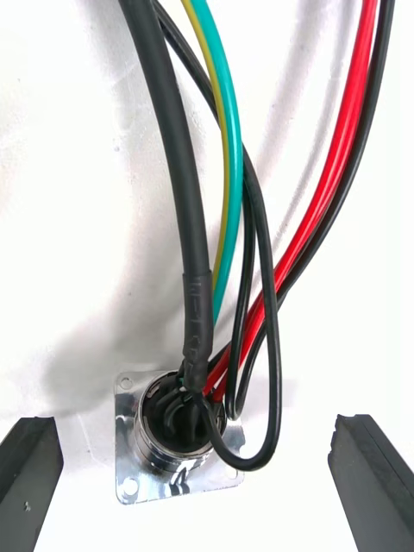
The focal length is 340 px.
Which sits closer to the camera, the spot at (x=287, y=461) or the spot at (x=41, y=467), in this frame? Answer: The spot at (x=41, y=467).
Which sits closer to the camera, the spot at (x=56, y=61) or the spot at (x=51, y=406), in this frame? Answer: The spot at (x=56, y=61).
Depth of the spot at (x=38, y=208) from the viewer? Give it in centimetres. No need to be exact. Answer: 7 cm.
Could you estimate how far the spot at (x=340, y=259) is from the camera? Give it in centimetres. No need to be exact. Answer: 9 cm.
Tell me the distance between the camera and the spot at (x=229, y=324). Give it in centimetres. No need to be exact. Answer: 9 cm.
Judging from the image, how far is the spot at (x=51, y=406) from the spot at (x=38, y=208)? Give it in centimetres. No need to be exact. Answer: 6 cm.
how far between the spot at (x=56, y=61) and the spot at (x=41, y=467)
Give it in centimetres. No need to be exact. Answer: 9 cm.
